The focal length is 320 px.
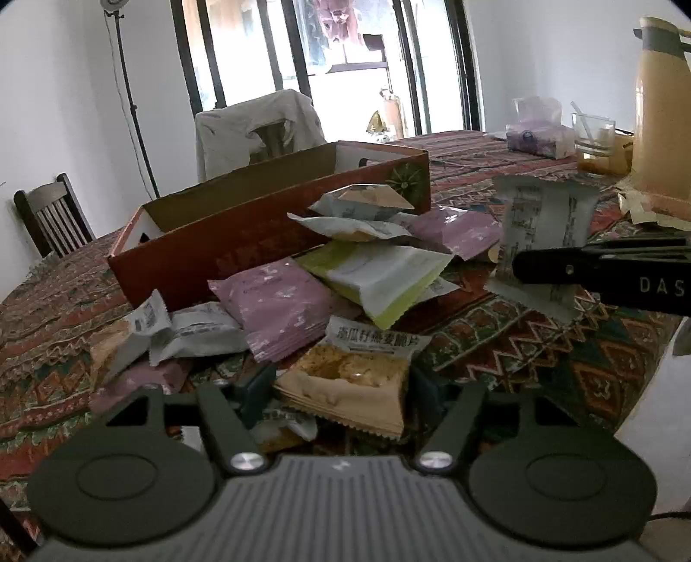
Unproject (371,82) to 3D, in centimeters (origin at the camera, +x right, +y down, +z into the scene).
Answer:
(35.1, -256.6, 345.0)

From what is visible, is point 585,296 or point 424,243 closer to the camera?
point 585,296

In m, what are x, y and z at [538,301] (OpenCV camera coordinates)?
(0.106, 0.007, 0.152)

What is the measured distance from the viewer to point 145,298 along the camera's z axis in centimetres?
24.6

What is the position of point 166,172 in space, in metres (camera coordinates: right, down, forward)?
(-1.054, -0.689, 1.635)

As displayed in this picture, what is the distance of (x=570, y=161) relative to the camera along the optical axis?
19.13 inches

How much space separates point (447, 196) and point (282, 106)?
40.39 inches

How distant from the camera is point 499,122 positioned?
243.5 cm

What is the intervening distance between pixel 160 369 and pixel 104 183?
5.733 ft

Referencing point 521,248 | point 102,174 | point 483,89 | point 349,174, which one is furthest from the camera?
point 483,89

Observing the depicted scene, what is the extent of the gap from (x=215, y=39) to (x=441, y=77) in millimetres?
1895

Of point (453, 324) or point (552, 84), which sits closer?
point (453, 324)

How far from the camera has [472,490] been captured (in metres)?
0.047

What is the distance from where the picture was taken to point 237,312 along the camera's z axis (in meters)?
0.206

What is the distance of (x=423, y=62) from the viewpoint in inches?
83.44

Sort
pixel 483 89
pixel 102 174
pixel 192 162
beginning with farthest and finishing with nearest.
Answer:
pixel 483 89
pixel 192 162
pixel 102 174

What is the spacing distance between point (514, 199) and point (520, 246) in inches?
0.98

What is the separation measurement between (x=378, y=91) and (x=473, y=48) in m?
1.669

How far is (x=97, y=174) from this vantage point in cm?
124.6

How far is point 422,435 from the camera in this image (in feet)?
0.426

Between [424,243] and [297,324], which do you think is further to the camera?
[424,243]

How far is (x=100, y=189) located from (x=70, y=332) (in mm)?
1474

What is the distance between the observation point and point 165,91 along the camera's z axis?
1.452 meters
